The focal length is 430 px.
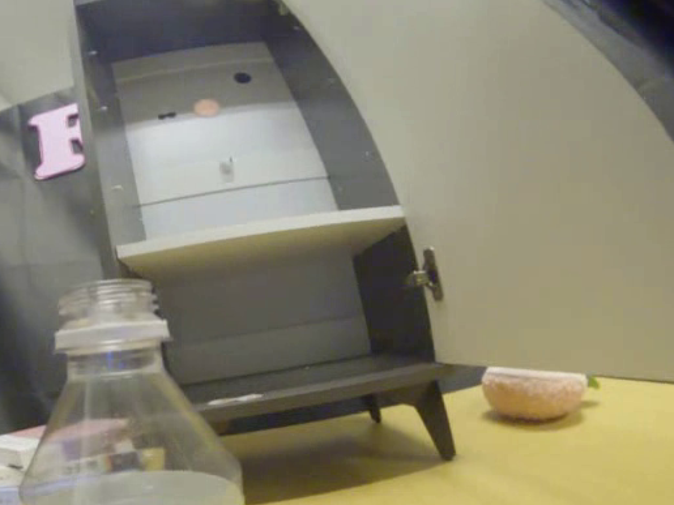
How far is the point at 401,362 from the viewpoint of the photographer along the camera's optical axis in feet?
1.770

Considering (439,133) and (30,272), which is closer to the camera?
(439,133)

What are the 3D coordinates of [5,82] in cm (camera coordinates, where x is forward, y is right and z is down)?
(194.5, -189.4, -146.5)

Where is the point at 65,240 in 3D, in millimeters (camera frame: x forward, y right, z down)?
(1024, -763, -69)

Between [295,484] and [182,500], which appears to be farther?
[295,484]

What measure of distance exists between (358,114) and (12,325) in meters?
1.054

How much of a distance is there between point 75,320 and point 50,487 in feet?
0.174

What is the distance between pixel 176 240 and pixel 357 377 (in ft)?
0.896

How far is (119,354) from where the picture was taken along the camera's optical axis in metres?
0.094

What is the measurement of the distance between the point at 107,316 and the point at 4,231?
127.5 cm

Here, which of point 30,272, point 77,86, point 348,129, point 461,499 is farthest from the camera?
point 30,272

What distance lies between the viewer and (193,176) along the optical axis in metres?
0.782

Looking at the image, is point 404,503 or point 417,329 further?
point 417,329

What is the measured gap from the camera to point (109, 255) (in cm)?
41.8

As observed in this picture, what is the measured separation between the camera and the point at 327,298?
743 mm

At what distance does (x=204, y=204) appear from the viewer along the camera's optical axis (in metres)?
0.769

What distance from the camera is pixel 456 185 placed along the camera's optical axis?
414 millimetres

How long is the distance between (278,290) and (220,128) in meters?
0.411

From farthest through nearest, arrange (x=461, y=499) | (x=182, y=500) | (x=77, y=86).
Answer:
(x=77, y=86) > (x=461, y=499) > (x=182, y=500)

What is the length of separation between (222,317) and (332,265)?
8.84 inches

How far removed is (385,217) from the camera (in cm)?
52.5

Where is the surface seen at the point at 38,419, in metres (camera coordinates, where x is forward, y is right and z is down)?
(0.788, -0.751, 0.486)

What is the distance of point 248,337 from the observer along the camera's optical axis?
0.692m
